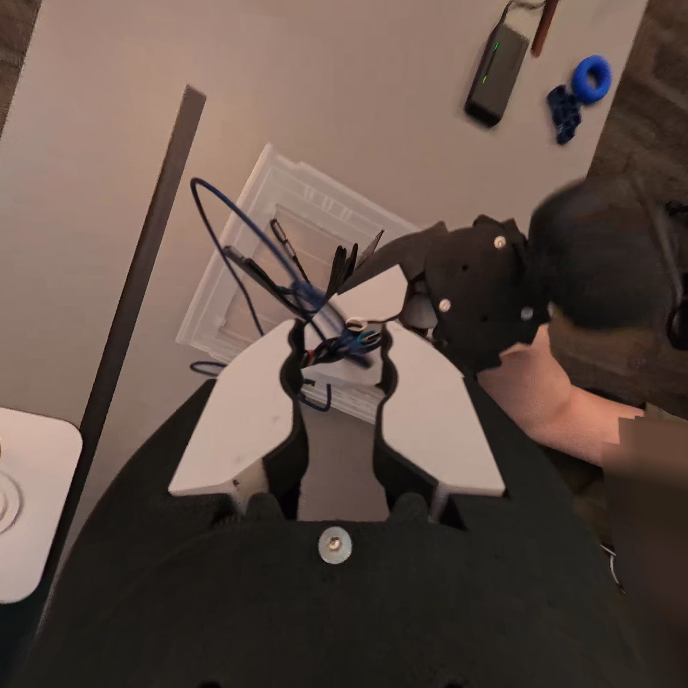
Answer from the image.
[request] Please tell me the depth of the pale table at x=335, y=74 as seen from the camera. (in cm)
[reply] 38.3cm
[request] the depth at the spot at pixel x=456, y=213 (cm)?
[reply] 43.2cm
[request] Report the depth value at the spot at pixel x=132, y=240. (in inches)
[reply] 13.8in
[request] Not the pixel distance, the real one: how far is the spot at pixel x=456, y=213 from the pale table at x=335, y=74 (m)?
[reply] 0.247m
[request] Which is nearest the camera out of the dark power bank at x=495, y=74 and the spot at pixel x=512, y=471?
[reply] The spot at pixel x=512, y=471
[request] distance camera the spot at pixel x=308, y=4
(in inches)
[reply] 14.7in
